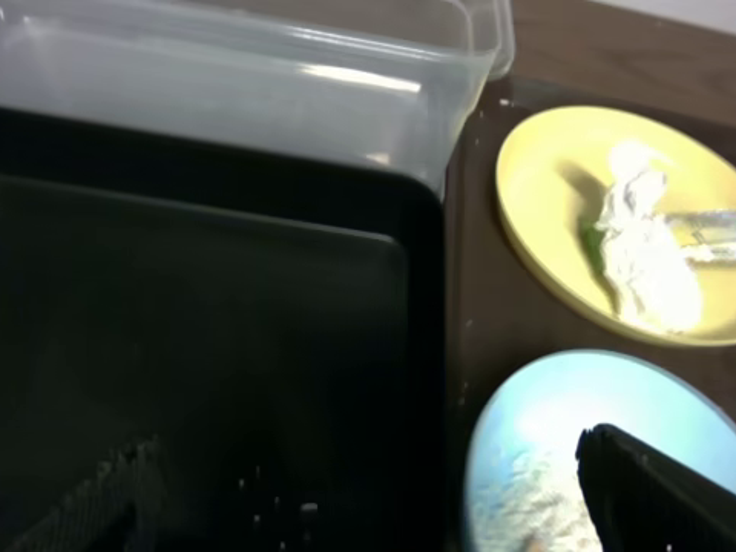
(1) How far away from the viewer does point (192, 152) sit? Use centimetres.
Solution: roughly 25.0 centimeters
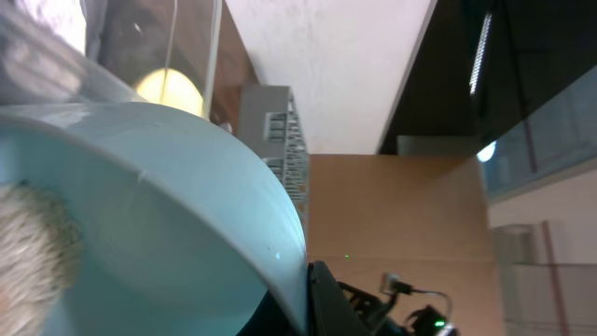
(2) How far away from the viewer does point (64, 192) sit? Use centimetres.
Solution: roughly 10.5 centimeters
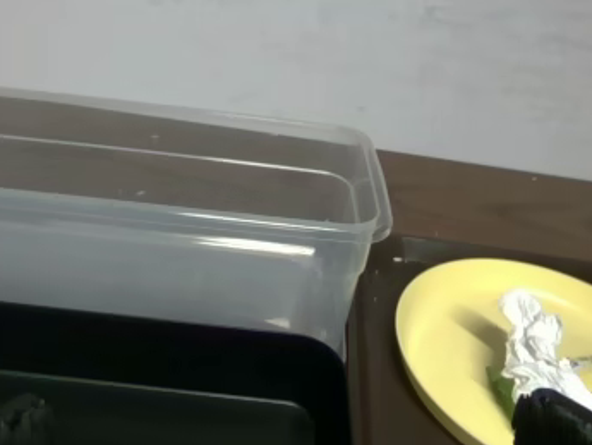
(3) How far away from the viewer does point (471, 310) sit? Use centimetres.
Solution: roughly 38.2 centimeters
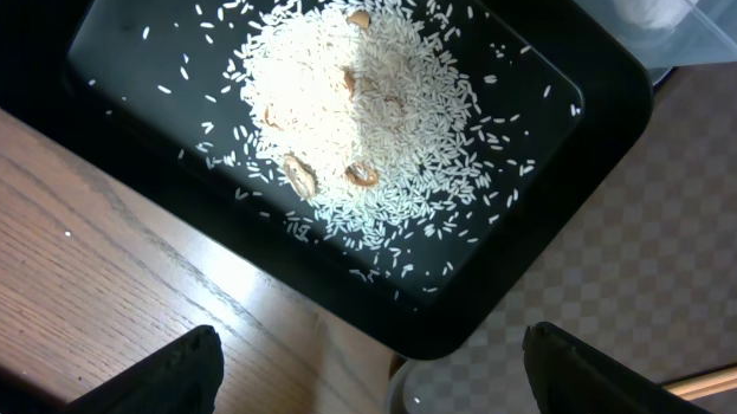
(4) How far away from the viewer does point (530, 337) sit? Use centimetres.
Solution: roughly 8.9 centimeters
